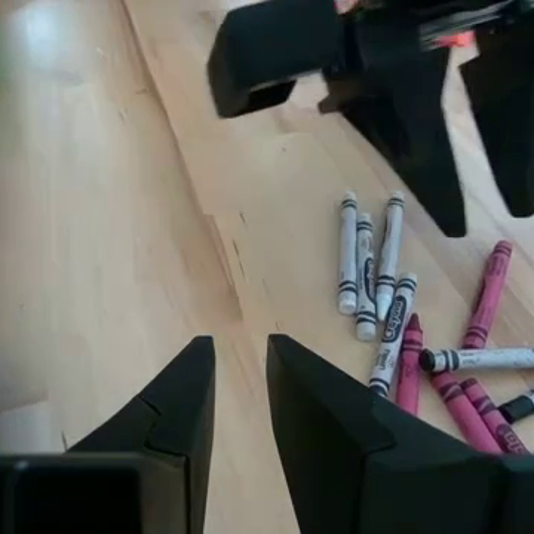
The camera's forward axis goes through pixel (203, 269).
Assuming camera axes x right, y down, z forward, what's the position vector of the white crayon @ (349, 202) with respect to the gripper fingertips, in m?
(0.074, -0.057, 0.165)
